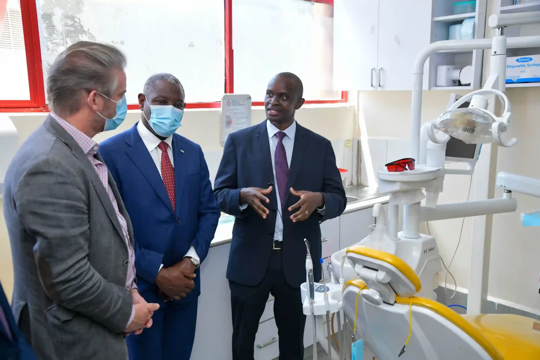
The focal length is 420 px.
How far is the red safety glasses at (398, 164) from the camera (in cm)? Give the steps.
Opposite edges: (385, 166), (415, 162)
Physical span: about 10.6 cm
Span in the image = sqrt((415 - 385)^2 + (166 - 162)^2) = 30 px
Distance from the camera = focal length * physical span / span in the image = 420 * 10.6 / 30 = 148.4 cm
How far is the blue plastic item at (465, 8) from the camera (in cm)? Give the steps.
Opposite edges: (453, 8), (475, 6)
Physical span: about 15.1 cm
Span in the image = sqrt((475 - 453)^2 + (8 - 6)^2) = 22 px
Distance from the camera = focal length * physical span / span in the image = 420 * 15.1 / 22 = 288.3 cm
